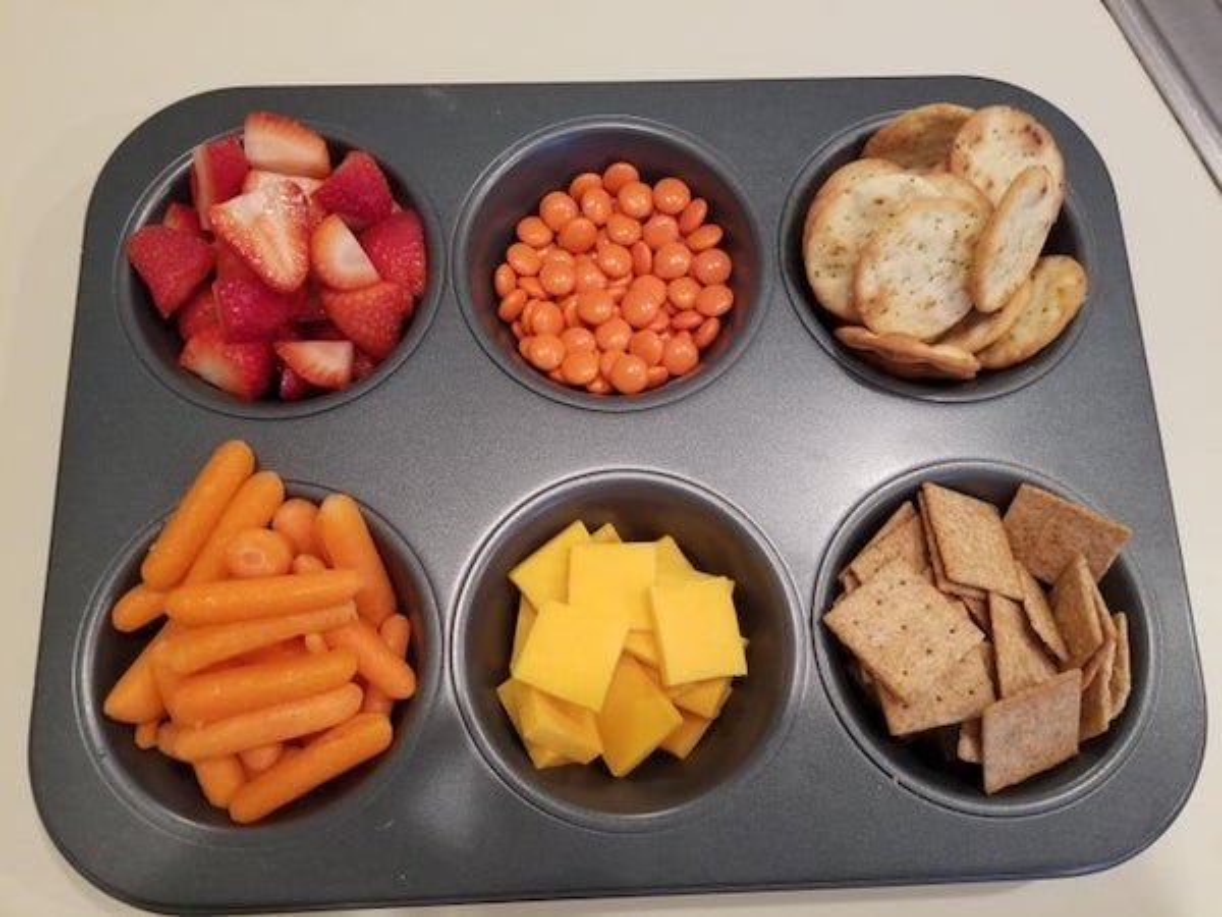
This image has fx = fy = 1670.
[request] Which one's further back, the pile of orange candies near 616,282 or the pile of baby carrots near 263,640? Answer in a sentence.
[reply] For the pile of orange candies near 616,282 versus the pile of baby carrots near 263,640, the deeper object is the pile of orange candies.
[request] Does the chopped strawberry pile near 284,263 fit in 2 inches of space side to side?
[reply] No.
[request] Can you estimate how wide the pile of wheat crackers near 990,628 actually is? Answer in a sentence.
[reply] The pile of wheat crackers near 990,628 has a width of 3.4 inches.
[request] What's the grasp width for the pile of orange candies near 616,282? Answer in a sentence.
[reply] A gripper closing on the pile of orange candies near 616,282 needs an opening of about 2.9 inches.
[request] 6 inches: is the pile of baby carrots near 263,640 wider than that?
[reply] No.
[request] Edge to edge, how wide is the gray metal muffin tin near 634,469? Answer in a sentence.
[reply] The real width of the gray metal muffin tin near 634,469 is roughly 13.1 inches.
